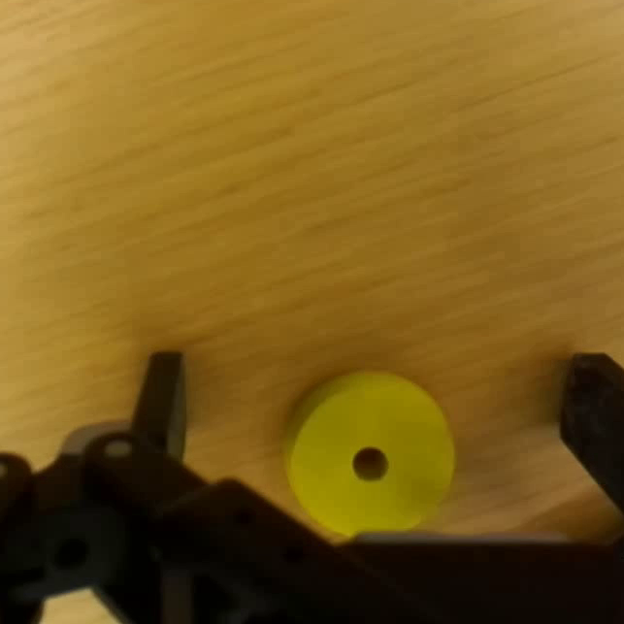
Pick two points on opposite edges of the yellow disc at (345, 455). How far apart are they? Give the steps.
Actual size ~ 3.6 cm
Endpoints: (284, 462), (453, 443)
Size in pixels = sqrt((453 - 284)**2 + (462 - 443)**2) = 170 px
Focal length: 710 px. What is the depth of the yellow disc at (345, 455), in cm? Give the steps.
Depth = focal length * actual size / size in pixels = 710 * 3.6 / 170 = 15.0 cm
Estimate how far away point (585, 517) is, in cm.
16.6
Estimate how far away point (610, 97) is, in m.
0.15
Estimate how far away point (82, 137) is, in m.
0.15
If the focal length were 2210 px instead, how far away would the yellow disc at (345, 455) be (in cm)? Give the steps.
Depth = focal length * actual size / size in pixels = 2210 * 3.6 / 170 = 46.8 cm
